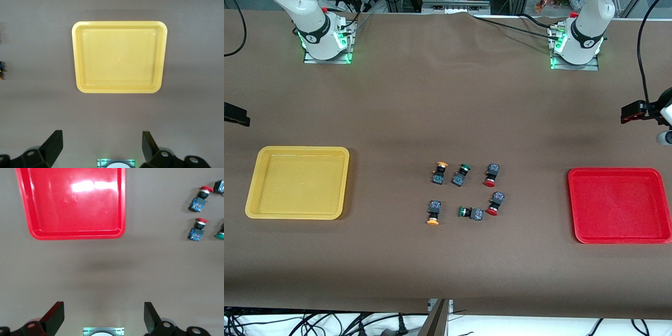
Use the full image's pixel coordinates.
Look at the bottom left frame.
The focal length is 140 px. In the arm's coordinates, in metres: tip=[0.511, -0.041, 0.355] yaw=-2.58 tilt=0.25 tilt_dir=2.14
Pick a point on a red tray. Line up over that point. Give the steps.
Red tray: pixel (76, 234)
Where the gripper would land: (109, 239)
Error right in the picture ~ -0.115 m
Error up in the picture ~ 0.019 m
Picture right, in the arm's axes = (cos(yaw), sin(yaw)) = (cos(-2.58), sin(-2.58)) = (-0.846, -0.533)
Picture up, in the arm's axes = (-sin(yaw), cos(yaw)) = (0.533, -0.846)
Move = error right * picture right + error up * picture up = -0.115 * (-0.846, -0.533) + 0.019 * (0.533, -0.846) = (0.107, 0.045) m
New position = tip + move = (0.511, -0.041) + (0.107, 0.045) = (0.618, 0.004) m
Length of the move = sqrt(0.107**2 + 0.045**2) = 0.116 m
Already lined up (within 0.02 m)? 0.116 >= 0.02, so no
